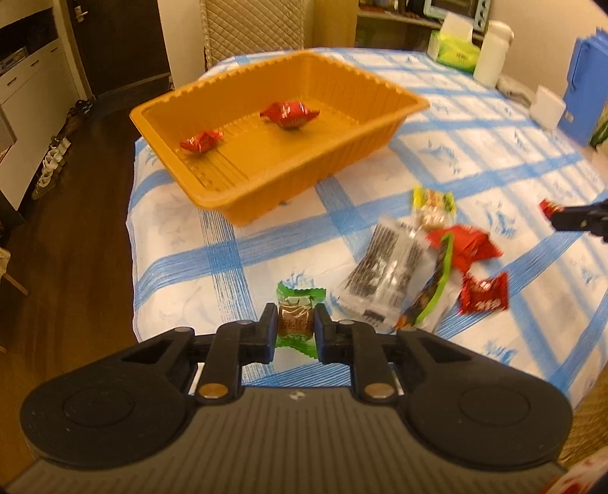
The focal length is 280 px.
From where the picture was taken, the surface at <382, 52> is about 57.9 centimetres away.
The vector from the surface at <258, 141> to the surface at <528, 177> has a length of 38.8 centimetres.
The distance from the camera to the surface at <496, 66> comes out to 47.0 centimetres.
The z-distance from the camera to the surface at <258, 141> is 31.5 centimetres.
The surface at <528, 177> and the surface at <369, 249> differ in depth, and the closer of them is the surface at <369, 249>.
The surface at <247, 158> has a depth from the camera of 29.7 centimetres.
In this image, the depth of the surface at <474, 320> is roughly 19.1 centimetres.
